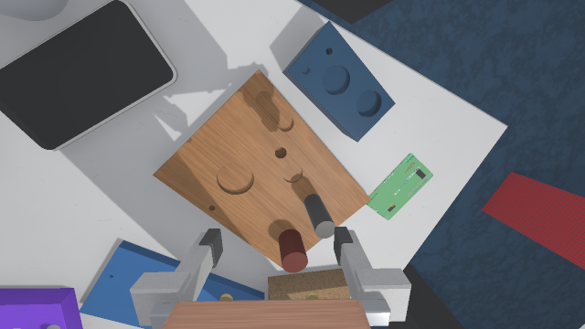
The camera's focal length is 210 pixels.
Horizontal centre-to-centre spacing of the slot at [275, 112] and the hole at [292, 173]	6.9 cm
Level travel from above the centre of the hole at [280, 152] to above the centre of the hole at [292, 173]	2.8 cm
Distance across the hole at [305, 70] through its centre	0.6 cm
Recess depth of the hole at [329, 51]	0.9 cm
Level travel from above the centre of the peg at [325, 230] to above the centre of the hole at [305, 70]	14.3 cm
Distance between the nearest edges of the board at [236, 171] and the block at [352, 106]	1.5 cm
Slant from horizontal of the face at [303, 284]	90°
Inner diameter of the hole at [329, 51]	0.6 cm
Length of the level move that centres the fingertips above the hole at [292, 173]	2.6 cm
